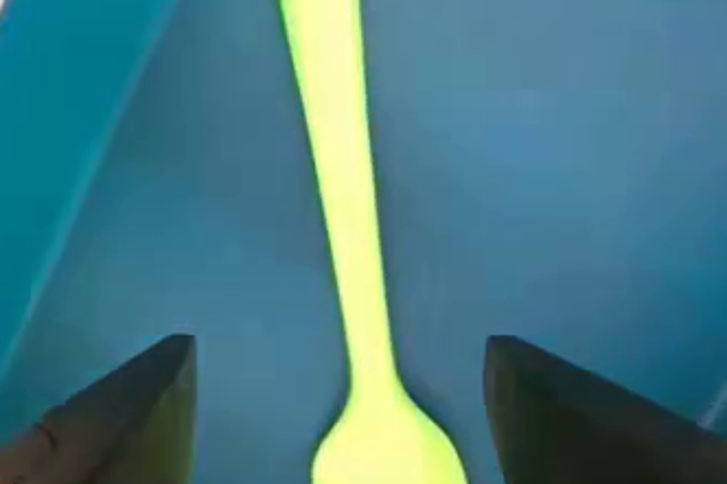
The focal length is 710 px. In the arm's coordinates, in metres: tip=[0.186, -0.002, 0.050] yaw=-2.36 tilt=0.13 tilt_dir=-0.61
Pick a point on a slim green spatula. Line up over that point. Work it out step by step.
Slim green spatula: pixel (347, 283)
Where the gripper would land: (327, 262)
Offset right in the picture: about 0.004 m
Offset up in the picture: about -0.006 m
Picture right, in the arm's axes = (cos(yaw), sin(yaw)) = (cos(-2.36), sin(-2.36)) = (-0.710, -0.704)
Picture up, in the arm's axes = (-sin(yaw), cos(yaw)) = (0.704, -0.710)
Move = offset right * picture right + offset up * picture up = 0.004 * (-0.710, -0.704) + (-0.006) * (0.704, -0.710) = (-0.007, 0.001) m
New position = tip + move = (0.186, -0.002) + (-0.007, 0.001) = (0.179, -0.001) m
Length of the move = sqrt((-0.007)^2 + 0.001^2) = 0.007 m
Lined up before the move (within 0.02 m)? 0.007 < 0.02, so yes
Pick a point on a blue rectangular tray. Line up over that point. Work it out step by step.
Blue rectangular tray: pixel (627, 106)
Where the gripper would land: (327, 262)
Offset right in the picture: about 0.067 m
Offset up in the picture: about 0.036 m
Picture right, in the arm's axes = (cos(yaw), sin(yaw)) = (cos(-2.36), sin(-2.36)) = (-0.710, -0.704)
Picture up, in the arm's axes = (-sin(yaw), cos(yaw)) = (0.704, -0.710)
Move = offset right * picture right + offset up * picture up = 0.067 * (-0.710, -0.704) + 0.036 * (0.704, -0.710) = (-0.022, -0.073) m
New position = tip + move = (0.186, -0.002) + (-0.022, -0.073) = (0.164, -0.075) m
Length of the move = sqrt((-0.022)^2 + (-0.073)^2) = 0.076 m
Lined up before the move (within 0.02 m)? 0.076 >= 0.02, so no
